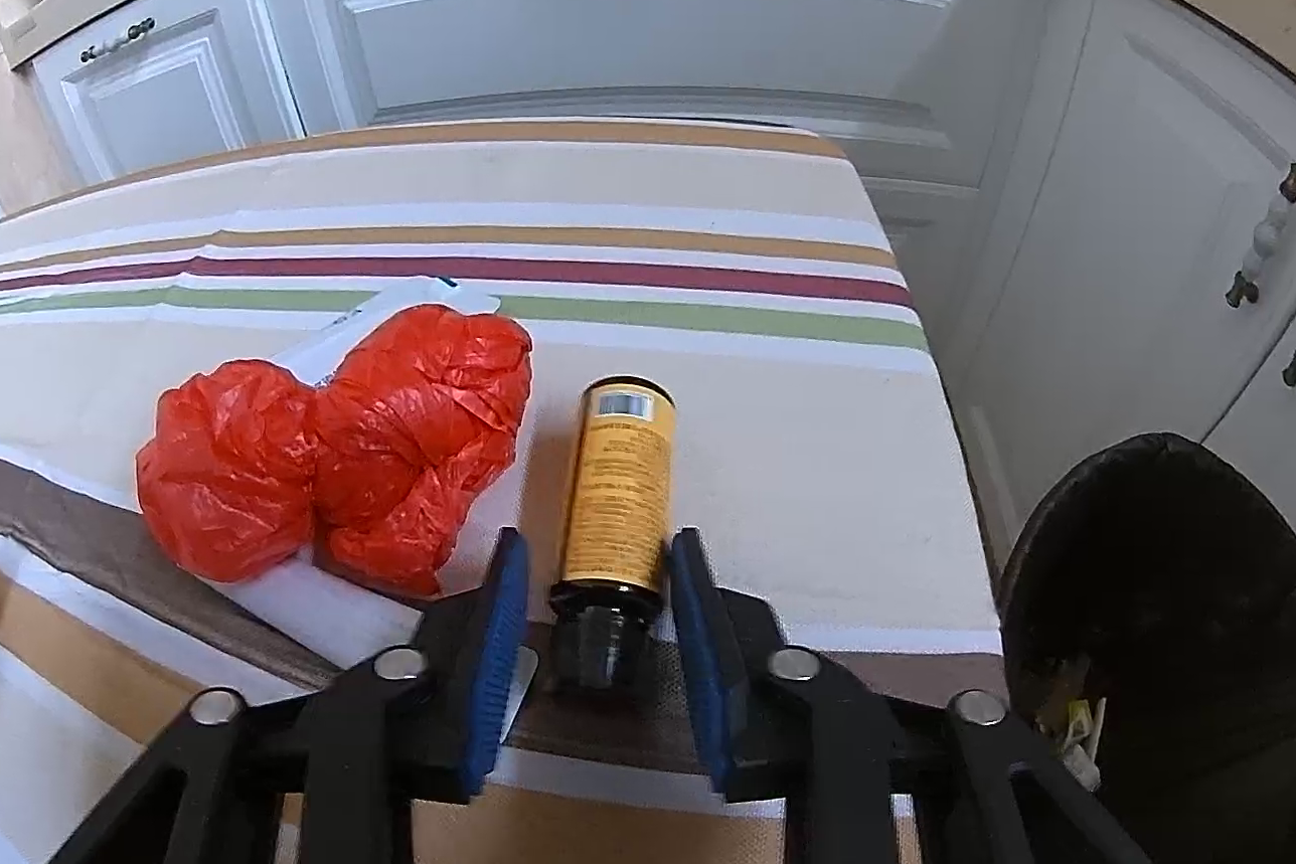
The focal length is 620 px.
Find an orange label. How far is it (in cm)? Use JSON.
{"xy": [618, 524], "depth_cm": 12.0}
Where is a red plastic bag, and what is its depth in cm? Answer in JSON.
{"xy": [226, 460], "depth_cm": 10.2}
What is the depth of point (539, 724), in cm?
11.3
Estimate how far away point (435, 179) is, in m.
0.260
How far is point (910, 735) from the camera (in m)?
0.067
